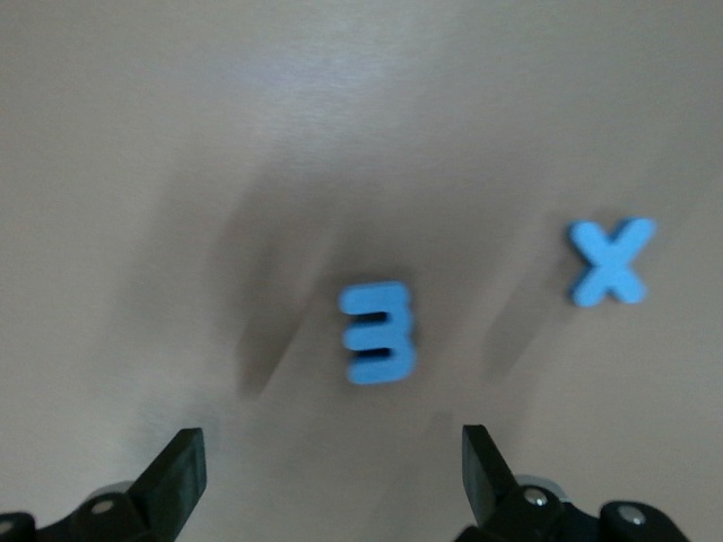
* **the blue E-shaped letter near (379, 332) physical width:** 0.024 m
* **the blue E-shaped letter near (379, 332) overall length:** 0.037 m
